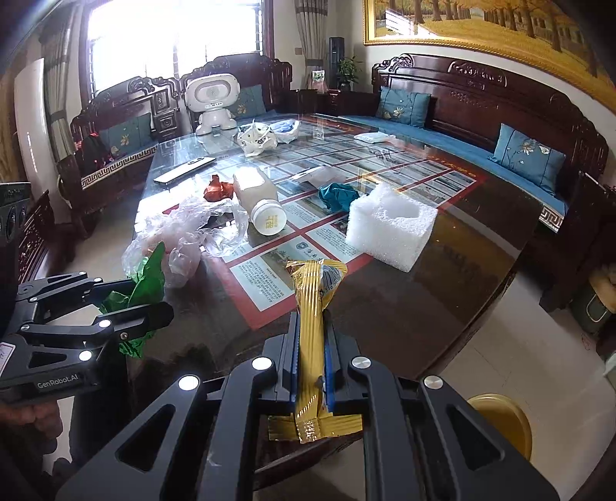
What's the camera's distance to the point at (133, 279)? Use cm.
14.2 cm
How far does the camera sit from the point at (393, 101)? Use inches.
61.7 in
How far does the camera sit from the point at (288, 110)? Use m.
1.819 m
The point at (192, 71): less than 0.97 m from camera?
no
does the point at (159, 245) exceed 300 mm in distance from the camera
no
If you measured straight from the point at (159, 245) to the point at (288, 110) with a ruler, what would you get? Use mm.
2146 mm
